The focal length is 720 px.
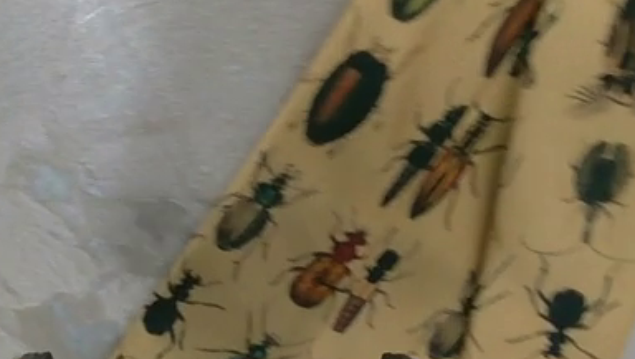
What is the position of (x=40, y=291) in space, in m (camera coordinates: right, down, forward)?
(-0.073, 0.030, 0.181)

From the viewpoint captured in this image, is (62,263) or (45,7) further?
(62,263)

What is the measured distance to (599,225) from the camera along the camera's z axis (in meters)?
0.173

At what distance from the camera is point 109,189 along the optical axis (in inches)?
6.67

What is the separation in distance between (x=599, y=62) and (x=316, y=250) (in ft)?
0.244

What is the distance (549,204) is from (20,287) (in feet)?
0.434

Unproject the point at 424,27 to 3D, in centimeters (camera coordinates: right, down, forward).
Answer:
(2.2, -3.2, 15.5)

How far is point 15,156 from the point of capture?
0.544 feet

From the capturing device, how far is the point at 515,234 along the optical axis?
6.81 inches

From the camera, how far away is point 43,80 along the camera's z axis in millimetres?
158

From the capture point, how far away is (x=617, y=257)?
177mm

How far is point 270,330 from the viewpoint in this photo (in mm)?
185

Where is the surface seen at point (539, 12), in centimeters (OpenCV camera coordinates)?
(4.5, -3.4, 15.4)

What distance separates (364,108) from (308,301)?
0.052m

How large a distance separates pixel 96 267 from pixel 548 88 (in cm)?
11.5

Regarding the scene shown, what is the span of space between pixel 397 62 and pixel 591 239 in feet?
0.204

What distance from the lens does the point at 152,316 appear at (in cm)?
18.4

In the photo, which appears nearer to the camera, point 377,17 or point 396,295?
point 377,17

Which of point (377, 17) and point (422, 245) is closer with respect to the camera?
point (377, 17)

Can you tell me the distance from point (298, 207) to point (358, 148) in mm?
20

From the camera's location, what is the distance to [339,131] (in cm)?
16.4
